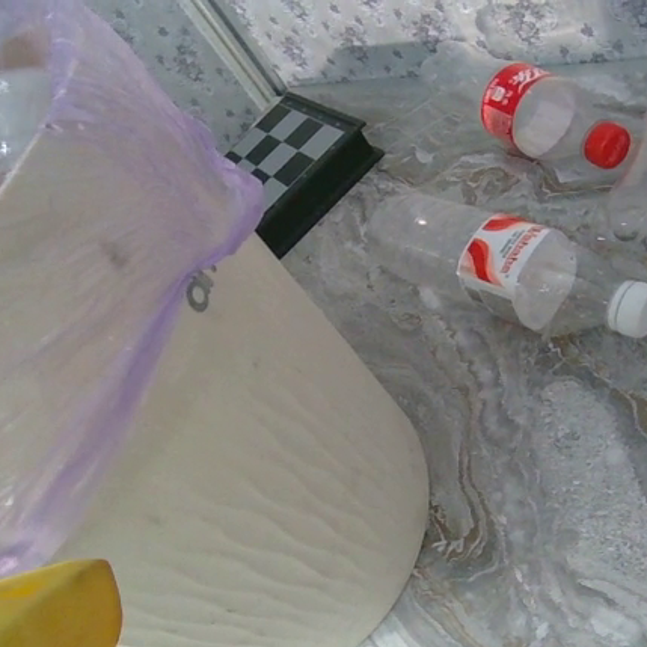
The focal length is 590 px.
The white bottle at (539, 112) is the target. How far do I shift sideways and vertically to align? [cm] A rough figure will do. Spell it out.
right twelve centimetres and up five centimetres
The white bottle at (539, 112): still ahead of the fingertips after they advance 80 centimetres in the direction they face? Return a boolean.
false
